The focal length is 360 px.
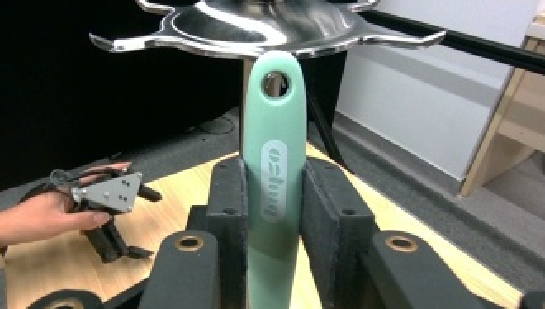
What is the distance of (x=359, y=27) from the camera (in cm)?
14.0

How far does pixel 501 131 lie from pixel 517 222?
15.16 inches

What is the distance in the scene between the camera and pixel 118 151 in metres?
1.568

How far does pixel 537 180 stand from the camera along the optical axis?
1.724 meters

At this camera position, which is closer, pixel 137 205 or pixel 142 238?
pixel 142 238

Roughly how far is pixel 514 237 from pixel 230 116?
4.865 feet

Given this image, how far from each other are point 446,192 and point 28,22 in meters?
1.729

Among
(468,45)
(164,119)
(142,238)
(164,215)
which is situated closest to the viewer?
(142,238)

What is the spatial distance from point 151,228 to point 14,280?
0.202 meters

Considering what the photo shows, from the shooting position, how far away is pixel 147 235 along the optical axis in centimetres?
55.8

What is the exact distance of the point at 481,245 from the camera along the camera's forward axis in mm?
1392

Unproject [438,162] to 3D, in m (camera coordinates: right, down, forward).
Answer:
(0.722, 0.037, 1.636)

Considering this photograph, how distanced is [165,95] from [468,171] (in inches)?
52.43

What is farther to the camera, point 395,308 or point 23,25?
point 23,25

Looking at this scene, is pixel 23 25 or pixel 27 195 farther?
pixel 23 25

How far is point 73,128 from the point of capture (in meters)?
1.352

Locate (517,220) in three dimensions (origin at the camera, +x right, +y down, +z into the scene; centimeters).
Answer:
(97.1, 26.5, 150.2)

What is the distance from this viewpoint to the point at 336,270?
0.078 m

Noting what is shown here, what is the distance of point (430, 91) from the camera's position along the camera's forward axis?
1560mm

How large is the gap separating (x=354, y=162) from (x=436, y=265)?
5.820 feet

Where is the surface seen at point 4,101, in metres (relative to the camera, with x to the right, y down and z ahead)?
(-0.905, -0.179, 1.135)

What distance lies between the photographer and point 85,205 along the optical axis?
43.7cm

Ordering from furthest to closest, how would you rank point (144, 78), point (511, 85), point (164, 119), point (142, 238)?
1. point (164, 119)
2. point (144, 78)
3. point (511, 85)
4. point (142, 238)
